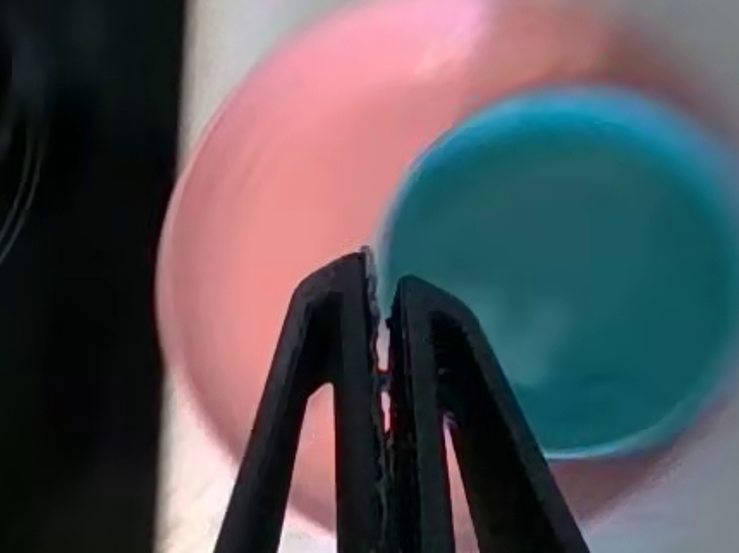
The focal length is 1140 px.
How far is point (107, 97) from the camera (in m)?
0.470
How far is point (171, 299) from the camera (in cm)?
40.2
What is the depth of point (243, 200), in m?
0.419
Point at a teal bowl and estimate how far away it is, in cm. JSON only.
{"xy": [576, 206], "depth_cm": 37.6}
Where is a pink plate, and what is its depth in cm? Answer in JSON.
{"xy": [439, 47], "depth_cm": 41.4}
